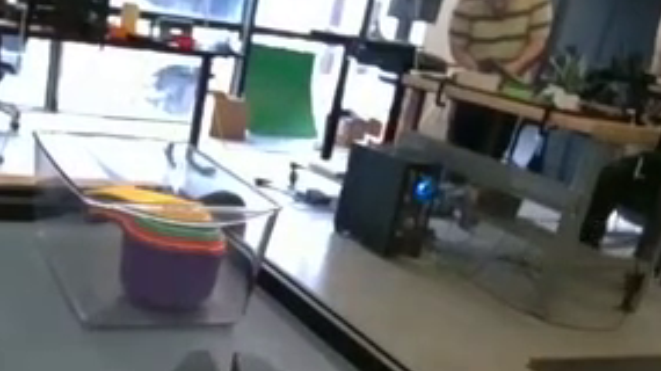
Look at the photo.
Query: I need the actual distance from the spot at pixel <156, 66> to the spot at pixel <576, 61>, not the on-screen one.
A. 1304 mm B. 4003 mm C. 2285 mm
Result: C
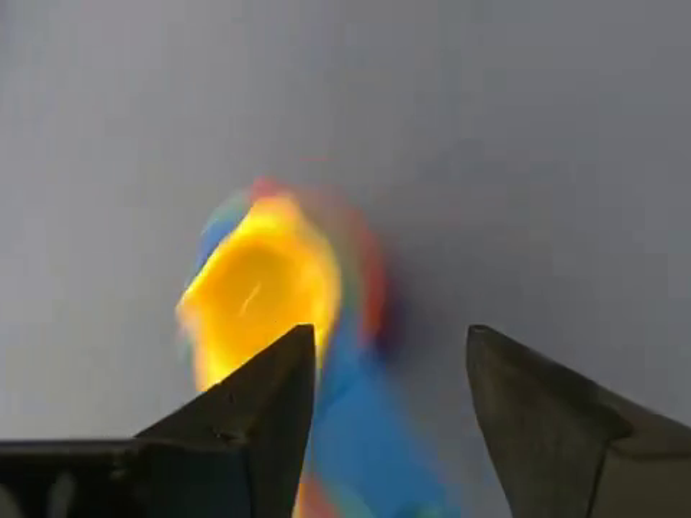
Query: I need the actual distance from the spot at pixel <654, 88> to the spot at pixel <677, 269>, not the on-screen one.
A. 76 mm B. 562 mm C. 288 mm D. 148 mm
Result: A
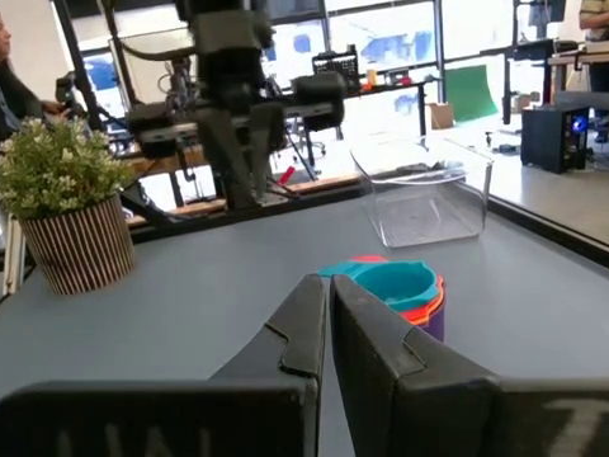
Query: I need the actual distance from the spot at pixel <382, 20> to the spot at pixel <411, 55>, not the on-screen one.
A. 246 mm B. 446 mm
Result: B
